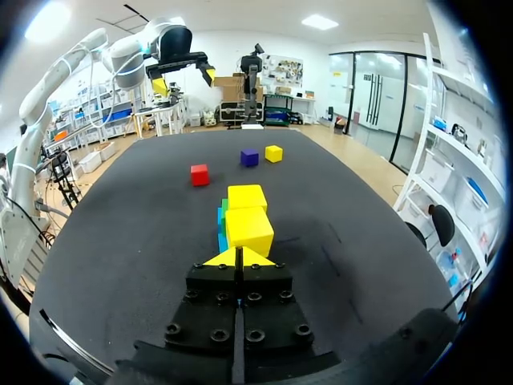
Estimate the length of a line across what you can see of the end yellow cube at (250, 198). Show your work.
Physical size ≈ 3.1 cm
Edges: (228, 198), (264, 198)
Size in the image = 264 - 228 = 36 px
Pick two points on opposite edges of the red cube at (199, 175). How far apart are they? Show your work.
Physical size ≈ 3.8 cm
Edges: (198, 165), (200, 185)
Size in the image = √((200 - 198)² + (185 - 165)²) = 20 px
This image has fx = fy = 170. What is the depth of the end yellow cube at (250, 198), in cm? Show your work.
Distance = focal length × physical size / size in the image = 170 × 3.1 / 36 = 14.6 cm
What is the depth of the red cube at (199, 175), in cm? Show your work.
Distance = focal length × physical size / size in the image = 170 × 3.8 / 20 = 32.3 cm
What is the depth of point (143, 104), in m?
3.257
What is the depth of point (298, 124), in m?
4.173
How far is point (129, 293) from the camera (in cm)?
13.0
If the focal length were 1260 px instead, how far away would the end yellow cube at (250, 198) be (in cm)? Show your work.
Distance = focal length × physical size / size in the image = 1260 × 3.1 / 36 = 108.5 cm
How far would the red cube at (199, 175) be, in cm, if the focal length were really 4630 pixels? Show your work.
Distance = focal length × physical size / size in the image = 4630 × 3.8 / 20 = 879.7 cm
